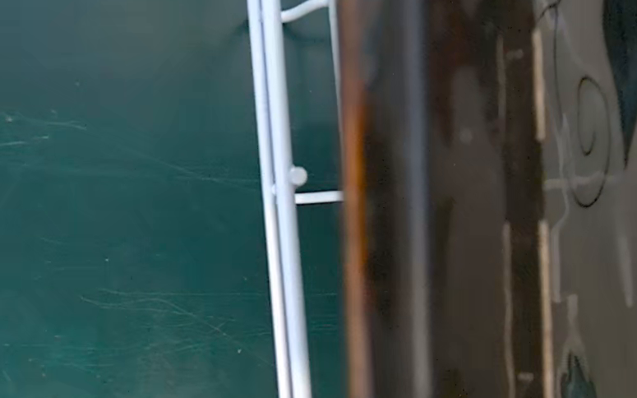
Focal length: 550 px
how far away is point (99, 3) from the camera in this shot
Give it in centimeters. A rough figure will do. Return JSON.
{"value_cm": 24}

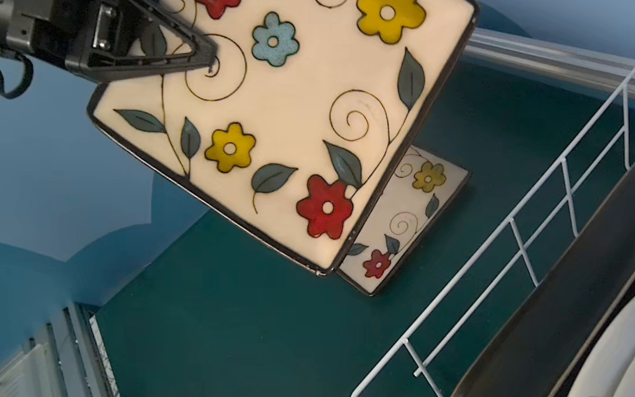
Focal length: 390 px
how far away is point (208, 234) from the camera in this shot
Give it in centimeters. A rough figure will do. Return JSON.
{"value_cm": 71}

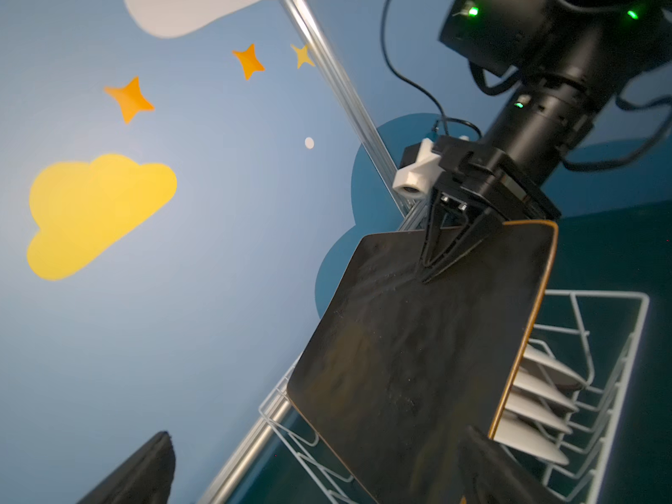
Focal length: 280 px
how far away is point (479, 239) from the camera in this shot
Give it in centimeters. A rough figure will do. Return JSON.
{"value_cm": 23}

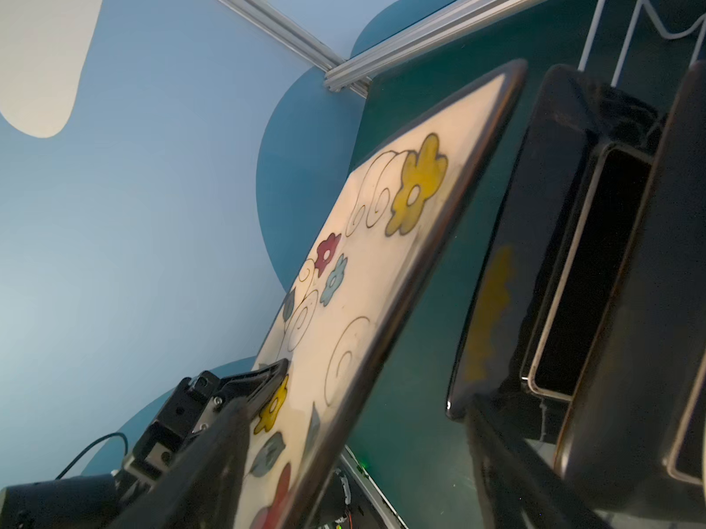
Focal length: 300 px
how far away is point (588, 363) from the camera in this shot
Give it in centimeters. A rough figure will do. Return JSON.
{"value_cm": 14}

